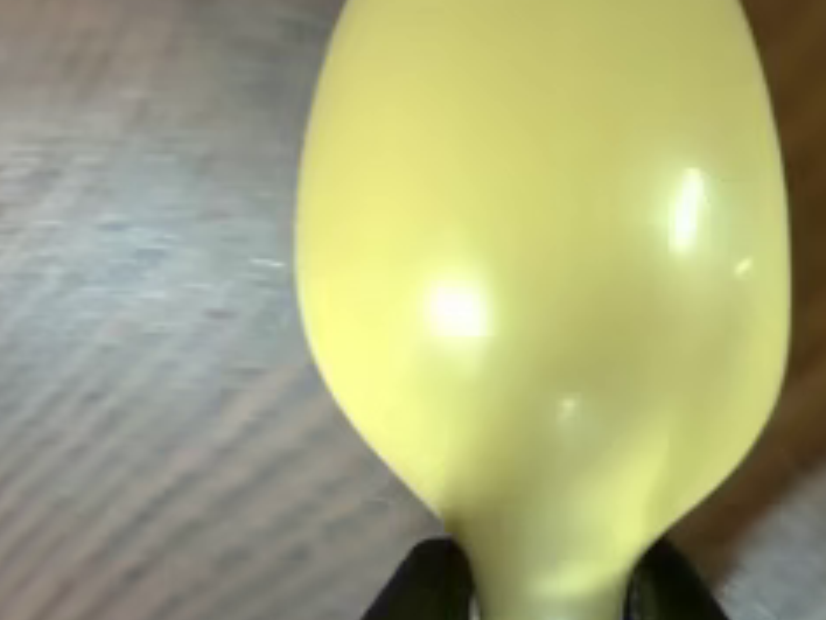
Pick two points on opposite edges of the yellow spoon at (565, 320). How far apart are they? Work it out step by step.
Real size: about 3.3 cm
Endpoints: (306, 320), (785, 320)
Apparent size = 785 - 306 = 479 px
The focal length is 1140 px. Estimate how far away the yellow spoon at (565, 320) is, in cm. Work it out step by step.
Distance = focal length * real size / apparent size = 1140 * 3.3 / 479 = 7.9 cm
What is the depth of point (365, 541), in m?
0.099
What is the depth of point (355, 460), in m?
0.095
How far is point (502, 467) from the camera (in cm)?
7.9
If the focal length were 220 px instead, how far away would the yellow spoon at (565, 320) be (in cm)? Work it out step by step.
Distance = focal length * real size / apparent size = 220 * 3.3 / 479 = 1.5 cm
